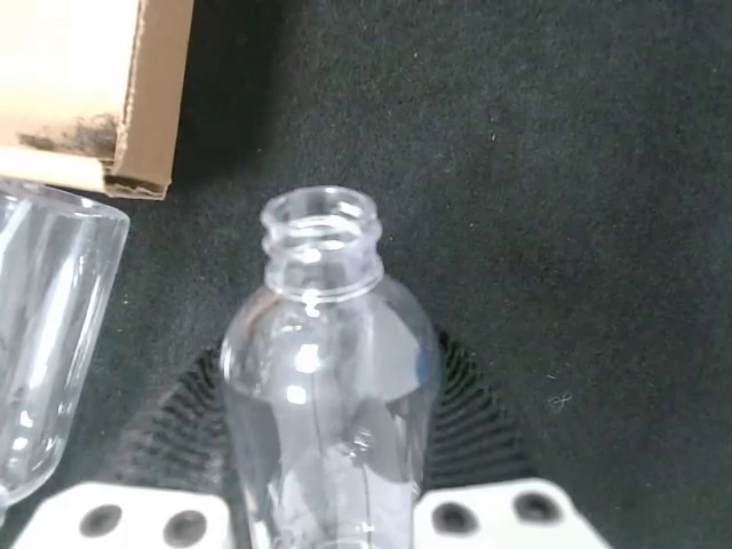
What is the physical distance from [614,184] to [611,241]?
0.065 feet

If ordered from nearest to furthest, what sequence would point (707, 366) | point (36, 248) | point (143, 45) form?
point (143, 45), point (36, 248), point (707, 366)

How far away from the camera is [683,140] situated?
18.2 centimetres

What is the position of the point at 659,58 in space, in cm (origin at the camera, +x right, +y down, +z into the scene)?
(10.3, -7.2, 17.8)

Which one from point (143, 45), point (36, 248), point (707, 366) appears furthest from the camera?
point (707, 366)

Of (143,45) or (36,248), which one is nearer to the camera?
(143,45)

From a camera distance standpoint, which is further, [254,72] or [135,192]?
[254,72]

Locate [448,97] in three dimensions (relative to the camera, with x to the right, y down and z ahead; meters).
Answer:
(0.030, -0.057, 0.174)

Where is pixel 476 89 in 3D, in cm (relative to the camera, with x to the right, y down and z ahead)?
(3.9, -6.0, 17.5)

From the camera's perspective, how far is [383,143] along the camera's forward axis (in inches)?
6.86

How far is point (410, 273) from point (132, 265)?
93 mm

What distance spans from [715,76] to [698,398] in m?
0.115

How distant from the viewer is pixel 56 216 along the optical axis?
158 mm

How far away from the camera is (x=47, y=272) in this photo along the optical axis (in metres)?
0.160

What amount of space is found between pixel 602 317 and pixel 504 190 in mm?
58

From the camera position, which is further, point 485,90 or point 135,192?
point 485,90

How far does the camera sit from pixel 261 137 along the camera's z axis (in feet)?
0.560

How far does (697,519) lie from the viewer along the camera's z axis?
0.639 feet

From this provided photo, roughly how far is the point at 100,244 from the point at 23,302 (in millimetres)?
28

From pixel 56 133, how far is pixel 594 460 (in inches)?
8.31

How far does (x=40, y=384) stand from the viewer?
16.6cm

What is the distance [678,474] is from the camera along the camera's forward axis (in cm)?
19.3

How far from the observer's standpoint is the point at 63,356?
16.7cm
